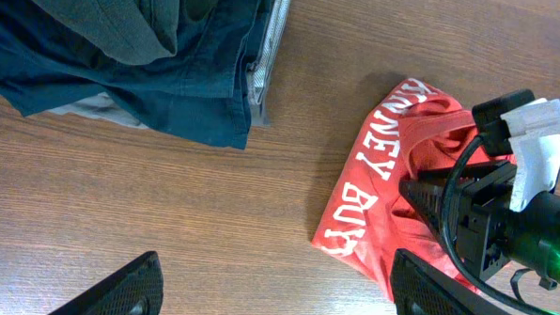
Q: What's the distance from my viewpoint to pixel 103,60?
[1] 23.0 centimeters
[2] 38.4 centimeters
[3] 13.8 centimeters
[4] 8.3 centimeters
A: [1]
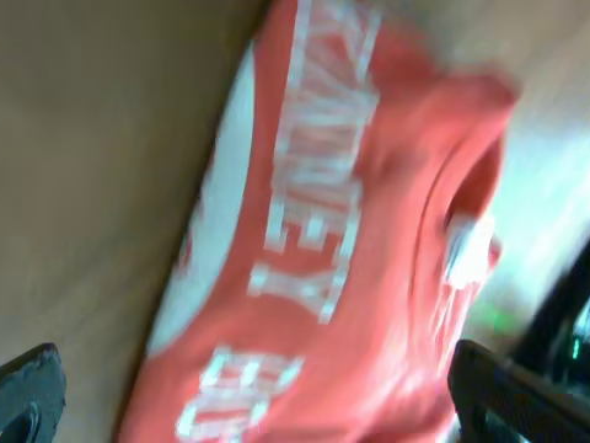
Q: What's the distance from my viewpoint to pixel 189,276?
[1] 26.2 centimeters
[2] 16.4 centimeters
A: [2]
